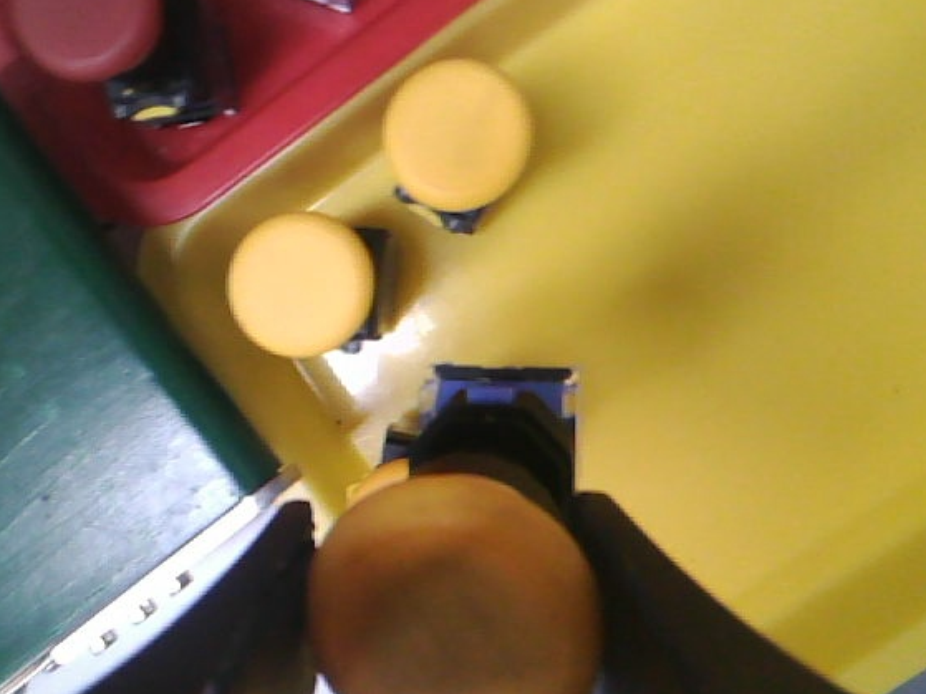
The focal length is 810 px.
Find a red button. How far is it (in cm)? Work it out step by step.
Position in the image: (83, 12)
Edges: (12, 21), (163, 21)
Apparent size = 163 - 12 = 151 px
Real size ≈ 3.9 cm
Distance from the camera = focal length × real size / apparent size = 810 × 3.9 / 151 = 20.9 cm
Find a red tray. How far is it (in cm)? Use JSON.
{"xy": [297, 83], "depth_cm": 28.4}
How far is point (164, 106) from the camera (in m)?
0.251
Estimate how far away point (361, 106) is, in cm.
26.4
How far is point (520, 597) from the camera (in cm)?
8.9
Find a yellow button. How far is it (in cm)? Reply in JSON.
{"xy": [454, 610], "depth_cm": 9.0}
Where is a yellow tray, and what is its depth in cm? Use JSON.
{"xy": [742, 290], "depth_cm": 28.2}
